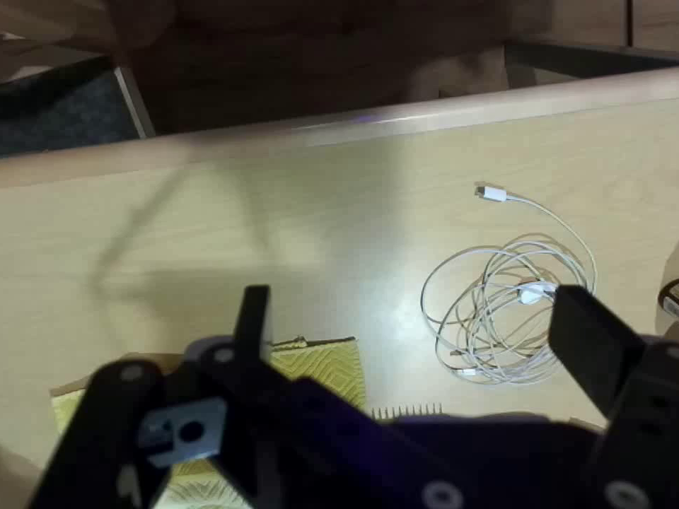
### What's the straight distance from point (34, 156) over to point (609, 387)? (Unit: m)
0.570

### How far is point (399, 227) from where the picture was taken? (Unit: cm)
57.3

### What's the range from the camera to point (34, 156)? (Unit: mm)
530

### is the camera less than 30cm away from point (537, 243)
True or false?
False.

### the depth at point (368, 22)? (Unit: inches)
49.9

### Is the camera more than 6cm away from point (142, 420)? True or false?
True.

